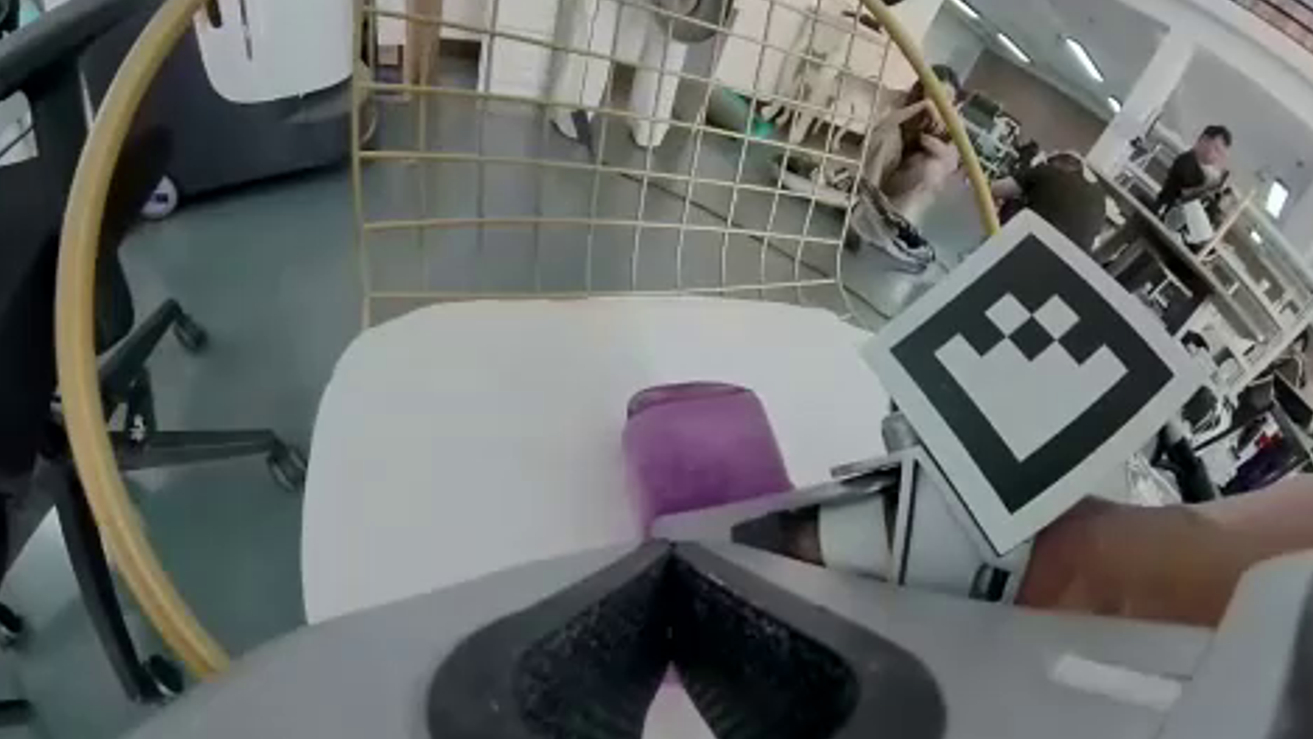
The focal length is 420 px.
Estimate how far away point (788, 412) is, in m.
0.28
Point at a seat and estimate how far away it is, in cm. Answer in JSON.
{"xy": [460, 446], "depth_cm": 18.4}
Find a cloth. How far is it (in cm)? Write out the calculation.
Location: (706, 452)
Edge pixels: (624, 468), (771, 423)
Apparent span = sqrt((771 - 624)**2 + (468 - 423)**2) = 154 px
Actual span ~ 7.3 cm
Distance = focal length * actual span / apparent span = 420 * 7.3 / 154 = 19.9 cm
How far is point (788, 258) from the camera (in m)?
1.35
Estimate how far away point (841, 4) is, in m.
1.93
